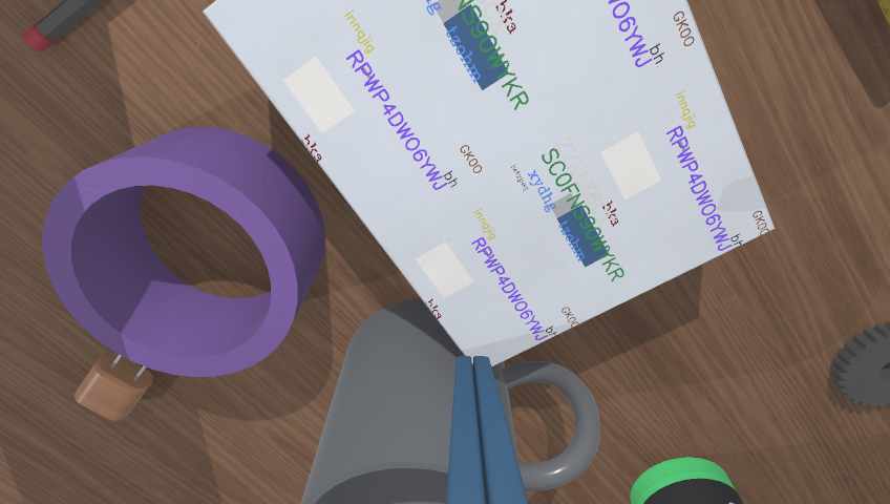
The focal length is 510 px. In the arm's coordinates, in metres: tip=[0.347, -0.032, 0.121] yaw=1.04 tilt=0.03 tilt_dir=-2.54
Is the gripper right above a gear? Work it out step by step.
Gear: at (865, 368)
Spot straight below the gripper: (466, 279)
Offset right in the image: about 0.208 m
Offset up in the image: about -0.072 m
Image right, in the arm's axes = (cos(yaw), sin(yaw)) = (cos(1.04), sin(1.04)) = (0.506, 0.862)
Image up, in the arm's axes = (-sin(yaw), cos(yaw)) = (-0.862, 0.506)
Move = offset right * image right + offset up * image up = 0.208 * (0.506, 0.862) + (-0.072) * (-0.862, 0.506) = (0.167, 0.143) m
Target = tip + move = (0.347, -0.032) + (0.167, 0.143) = (0.514, 0.111) m
Distance to move = sqrt(0.167^2 + 0.143^2) = 0.220 m
Lined up (within 0.02 m)? 0.220 >= 0.02, so no
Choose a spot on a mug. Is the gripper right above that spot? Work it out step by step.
Mug: at (415, 416)
Spot straight below the gripper: (466, 279)
Offset right in the image: about -0.019 m
Offset up in the image: about -0.041 m
Image right, in the arm's axes = (cos(yaw), sin(yaw)) = (cos(1.04), sin(1.04)) = (0.506, 0.862)
Image up, in the arm's axes = (-sin(yaw), cos(yaw)) = (-0.862, 0.506)
Move = offset right * image right + offset up * image up = -0.019 * (0.506, 0.862) + (-0.041) * (-0.862, 0.506) = (0.026, -0.037) m
Target = tip + move = (0.347, -0.032) + (0.026, -0.037) = (0.373, -0.069) m
Distance to move = sqrt(0.026^2 + (-0.037)^2) = 0.045 m
Lined up (within 0.02 m)? 0.045 >= 0.02, so no
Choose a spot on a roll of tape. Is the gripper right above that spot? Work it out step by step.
Roll of tape: at (144, 291)
Spot straight below the gripper: (466, 279)
Offset right in the image: about -0.146 m
Offset up in the image: about -0.026 m
Image right, in the arm's axes = (cos(yaw), sin(yaw)) = (cos(1.04), sin(1.04)) = (0.506, 0.862)
Image up, in the arm's axes = (-sin(yaw), cos(yaw)) = (-0.862, 0.506)
Move = offset right * image right + offset up * image up = -0.146 * (0.506, 0.862) + (-0.026) * (-0.862, 0.506) = (-0.051, -0.139) m
Target = tip + move = (0.347, -0.032) + (-0.051, -0.139) = (0.296, -0.171) m
Distance to move = sqrt((-0.051)^2 + (-0.139)^2) = 0.148 m
Lined up (within 0.02 m)? 0.148 >= 0.02, so no
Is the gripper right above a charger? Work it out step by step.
Charger: at (113, 386)
Spot straight below the gripper: (466, 279)
Offset right in the image: about -0.179 m
Offset up in the image: about -0.086 m
Image right, in the arm's axes = (cos(yaw), sin(yaw)) = (cos(1.04), sin(1.04)) = (0.506, 0.862)
Image up, in the arm's axes = (-sin(yaw), cos(yaw)) = (-0.862, 0.506)
Move = offset right * image right + offset up * image up = -0.179 * (0.506, 0.862) + (-0.086) * (-0.862, 0.506) = (-0.016, -0.198) m
Target = tip + move = (0.347, -0.032) + (-0.016, -0.198) = (0.331, -0.230) m
Distance to move = sqrt((-0.016)^2 + (-0.198)^2) = 0.199 m
Lined up (within 0.02 m)? 0.199 >= 0.02, so no
